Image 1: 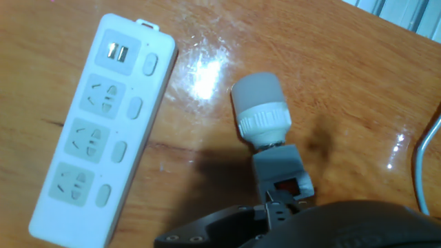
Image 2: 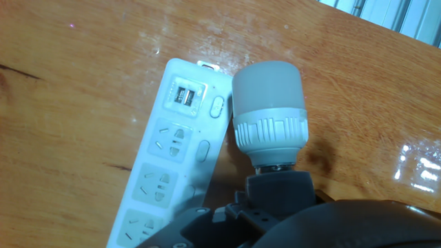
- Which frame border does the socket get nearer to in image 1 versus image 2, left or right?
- left
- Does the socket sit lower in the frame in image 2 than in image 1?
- yes
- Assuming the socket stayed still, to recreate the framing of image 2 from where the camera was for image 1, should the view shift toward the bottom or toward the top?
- toward the top
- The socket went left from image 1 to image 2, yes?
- no
